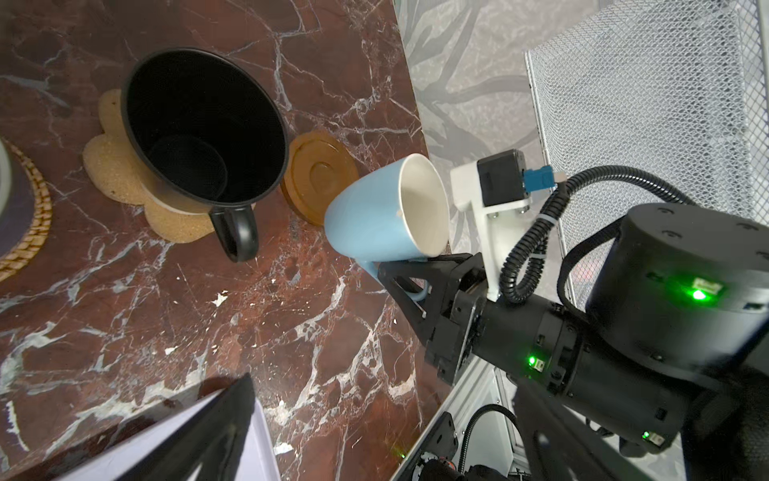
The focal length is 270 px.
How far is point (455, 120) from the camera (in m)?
0.546
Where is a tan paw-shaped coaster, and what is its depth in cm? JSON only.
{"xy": [110, 157], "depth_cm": 20.4}
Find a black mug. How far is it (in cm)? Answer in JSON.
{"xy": [201, 117], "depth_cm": 21.5}
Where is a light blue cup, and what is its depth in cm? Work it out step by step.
Location: (385, 221)
Edge pixels: (368, 174), (406, 259)
Apparent size = √((406 - 368)² + (259 - 174)²) = 93 px
Actual size ≈ 7.6 cm
Distance from the camera = focal length × actual size / apparent size = 270 × 7.6 / 93 = 22.1 cm
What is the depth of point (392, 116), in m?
0.453
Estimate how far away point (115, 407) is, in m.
0.198
